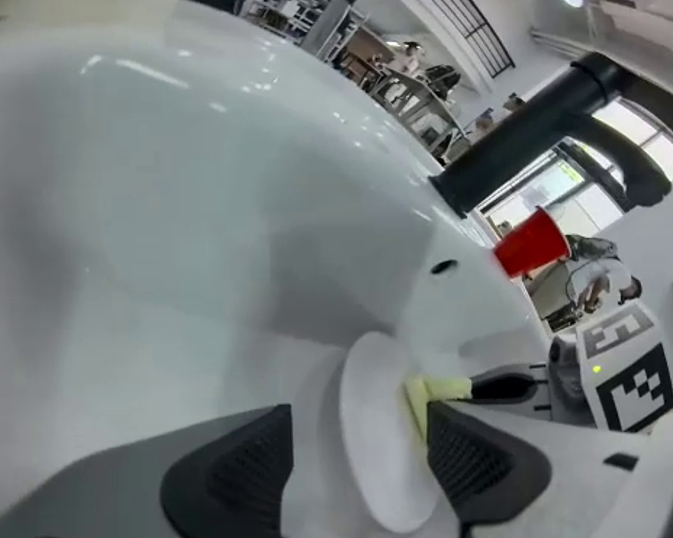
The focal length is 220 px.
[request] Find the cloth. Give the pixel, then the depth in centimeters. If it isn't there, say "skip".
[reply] column 424, row 395, 16cm
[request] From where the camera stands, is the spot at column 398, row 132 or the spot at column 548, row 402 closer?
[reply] spot at column 548, row 402
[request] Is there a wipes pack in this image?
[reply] Nope.
